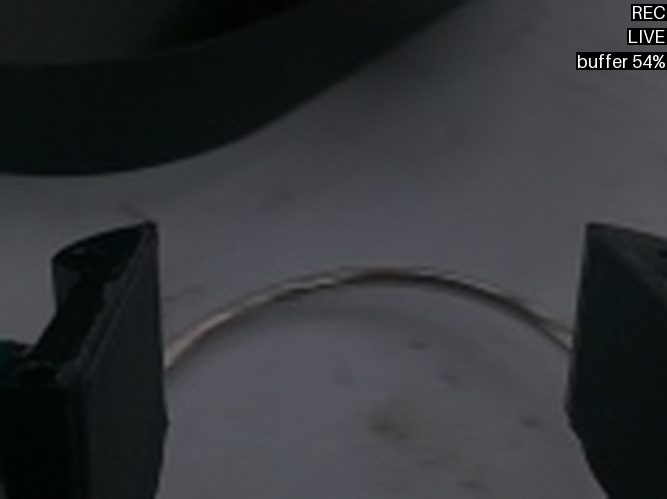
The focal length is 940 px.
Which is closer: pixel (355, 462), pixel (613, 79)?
pixel (355, 462)
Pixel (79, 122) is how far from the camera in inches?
7.4
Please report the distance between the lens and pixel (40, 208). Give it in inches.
7.6
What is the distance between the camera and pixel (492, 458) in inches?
6.5
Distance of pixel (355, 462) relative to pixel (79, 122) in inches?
3.5
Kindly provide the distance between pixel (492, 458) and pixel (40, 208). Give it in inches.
4.1
